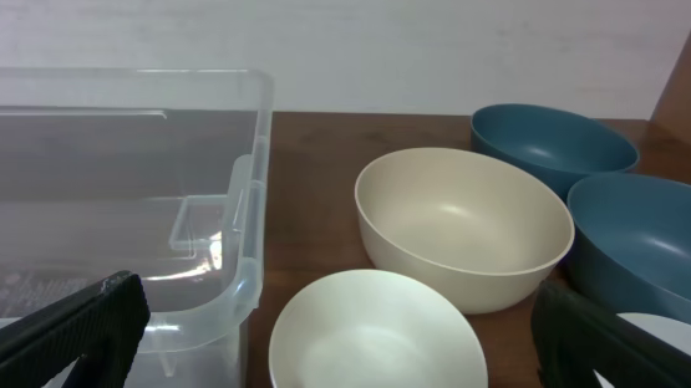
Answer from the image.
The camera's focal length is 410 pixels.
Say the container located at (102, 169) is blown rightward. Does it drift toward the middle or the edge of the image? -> the middle
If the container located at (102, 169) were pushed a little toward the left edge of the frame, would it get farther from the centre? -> yes
